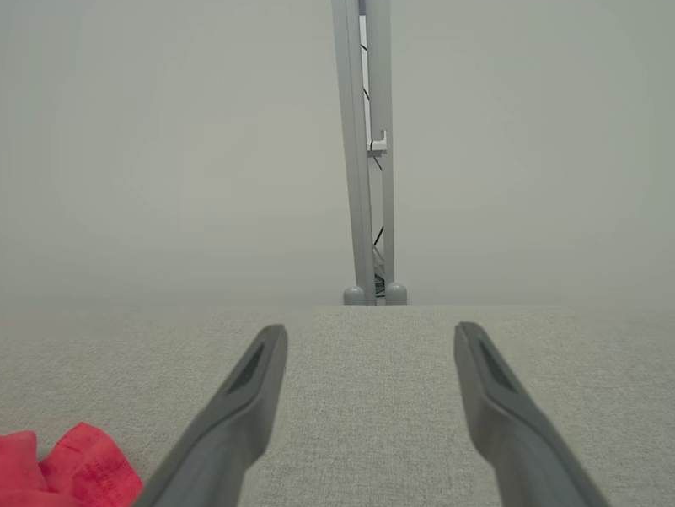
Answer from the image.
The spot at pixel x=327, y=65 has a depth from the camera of 61.7 centimetres.
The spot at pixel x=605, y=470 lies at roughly 23.0 centimetres from the camera.
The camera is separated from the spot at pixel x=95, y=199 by 73.5 centimetres.
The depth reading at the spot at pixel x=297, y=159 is 67.3 centimetres.
